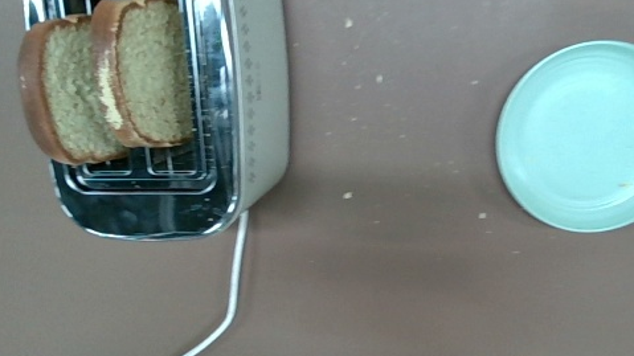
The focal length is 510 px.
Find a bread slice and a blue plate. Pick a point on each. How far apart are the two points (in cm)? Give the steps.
Bread slice: pixel (136, 32), depth ≈ 34.3 cm
Blue plate: pixel (596, 127), depth ≈ 53.7 cm
Difference across the image ≈ 39.2 cm
Depth difference = 53.7 − 34.3 = 19.4 cm
Total distance = √(difference across the image² + depth difference²) = √(39.2² + 19.4²) = 43.7 cm
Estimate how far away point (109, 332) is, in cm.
62.8
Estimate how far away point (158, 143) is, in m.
0.369
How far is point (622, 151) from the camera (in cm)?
54.0
